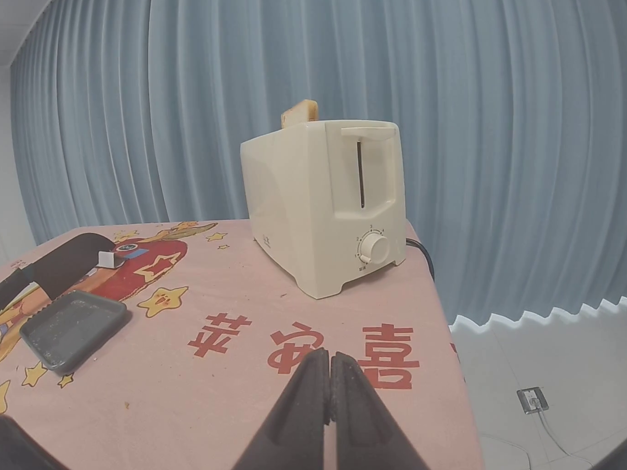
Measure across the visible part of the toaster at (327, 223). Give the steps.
Physical span ≈ 15.6 cm
Opposite edges: (317, 121), (335, 294)
Span in the image = √((335 − 317)² + (294 − 121)²) = 174 px
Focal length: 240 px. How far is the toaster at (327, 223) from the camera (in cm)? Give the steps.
Depth = focal length × physical span / span in the image = 240 × 15.6 / 174 = 21.5 cm
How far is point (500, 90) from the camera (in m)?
0.70
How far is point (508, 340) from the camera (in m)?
0.92
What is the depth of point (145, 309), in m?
0.21
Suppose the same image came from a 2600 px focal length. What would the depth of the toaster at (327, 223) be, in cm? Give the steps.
Depth = focal length × physical span / span in the image = 2600 × 15.6 / 174 = 233.1 cm
